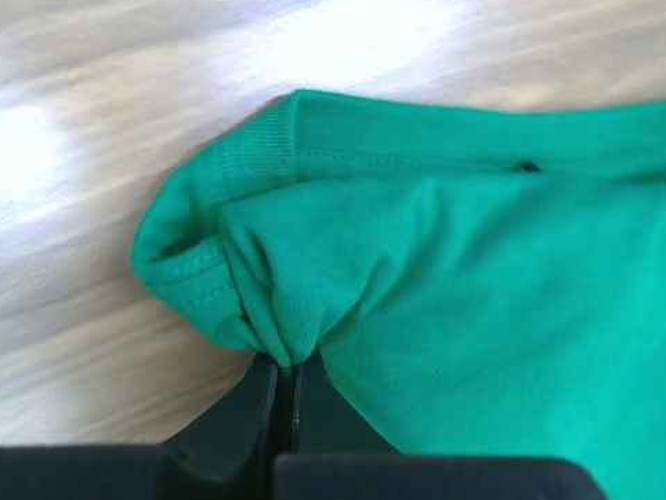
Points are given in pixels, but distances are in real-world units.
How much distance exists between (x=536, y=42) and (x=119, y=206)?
12.7 cm

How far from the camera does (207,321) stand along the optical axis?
0.432 feet

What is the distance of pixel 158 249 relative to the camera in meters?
0.132

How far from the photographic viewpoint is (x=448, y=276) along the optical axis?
15.4 centimetres

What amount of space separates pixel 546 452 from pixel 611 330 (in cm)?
4.3

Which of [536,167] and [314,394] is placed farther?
[536,167]

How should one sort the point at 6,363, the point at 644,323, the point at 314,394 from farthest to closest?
the point at 644,323
the point at 6,363
the point at 314,394

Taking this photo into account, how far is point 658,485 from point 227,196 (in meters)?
0.188

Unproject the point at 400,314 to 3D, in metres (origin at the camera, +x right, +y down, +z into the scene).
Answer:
(0.019, 0.018, 0.151)

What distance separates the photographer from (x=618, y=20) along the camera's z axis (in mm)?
173

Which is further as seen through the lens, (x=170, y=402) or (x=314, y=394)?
(x=170, y=402)

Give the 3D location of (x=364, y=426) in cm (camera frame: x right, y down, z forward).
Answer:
(0.5, 2.8, 8.6)

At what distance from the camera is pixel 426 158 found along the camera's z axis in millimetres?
155

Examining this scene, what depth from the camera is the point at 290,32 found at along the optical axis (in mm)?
139

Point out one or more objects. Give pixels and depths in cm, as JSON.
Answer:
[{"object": "green shirt", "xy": [283, 299], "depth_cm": 13.1}]

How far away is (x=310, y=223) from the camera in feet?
0.454

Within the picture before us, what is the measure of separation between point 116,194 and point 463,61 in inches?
3.99

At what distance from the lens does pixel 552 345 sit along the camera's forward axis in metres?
0.163
